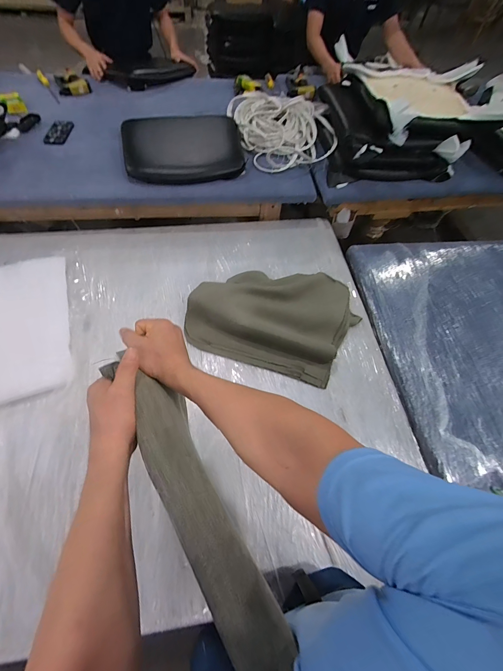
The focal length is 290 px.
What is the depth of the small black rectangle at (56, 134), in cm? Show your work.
Edge pixels: (43, 142), (73, 123)
Actual span ~ 14.8 cm
Span in the image = sqrt((73 - 43)**2 + (142 - 123)**2) = 36 px
Distance from the camera = focal length * actual span / span in the image = 290 * 14.8 / 36 = 119.2 cm
